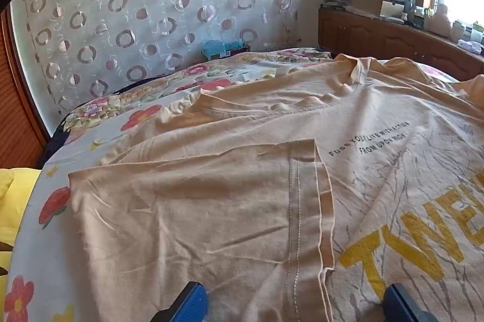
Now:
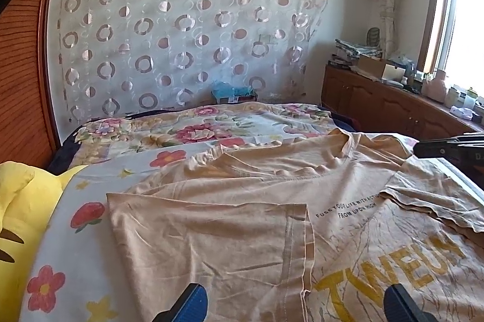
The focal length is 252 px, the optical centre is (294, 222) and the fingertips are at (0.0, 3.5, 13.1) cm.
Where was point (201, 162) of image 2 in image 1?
[176, 111]
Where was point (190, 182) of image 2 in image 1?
[162, 136]
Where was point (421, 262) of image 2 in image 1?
[475, 209]
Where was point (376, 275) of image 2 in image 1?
[424, 231]
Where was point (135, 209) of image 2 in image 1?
[98, 185]
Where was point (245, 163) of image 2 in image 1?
[231, 102]
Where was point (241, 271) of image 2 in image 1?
[228, 247]
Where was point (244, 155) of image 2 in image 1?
[229, 94]
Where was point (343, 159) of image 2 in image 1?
[354, 86]
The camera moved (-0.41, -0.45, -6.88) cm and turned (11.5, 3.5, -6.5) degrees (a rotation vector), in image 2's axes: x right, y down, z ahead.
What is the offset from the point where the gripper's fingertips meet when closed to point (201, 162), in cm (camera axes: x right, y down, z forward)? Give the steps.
Match in image 1: (176, 111)
Lens distortion: too large to triangulate
Depth by eye: about 29.7 cm
Right of the camera: about -11.7 cm
Down from the camera: about -7.6 cm
Offset = (right, down, depth) - fingertips = (-11.7, -7.6, 29.7) - (0.0, 3.5, 13.1) = (-11.7, -11.1, 16.6) cm
Between the fingers? no
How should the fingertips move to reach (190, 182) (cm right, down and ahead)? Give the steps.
Match in image 1: (162, 136)
Lens distortion: too large to triangulate
Depth by eye: about 26.5 cm
Right of the camera: about -11.7 cm
Down from the camera: about -4.5 cm
Offset = (right, down, depth) - fingertips = (-11.7, -4.5, 26.5) - (0.0, 3.5, 13.1) = (-11.7, -8.0, 13.4) cm
Between the fingers? no
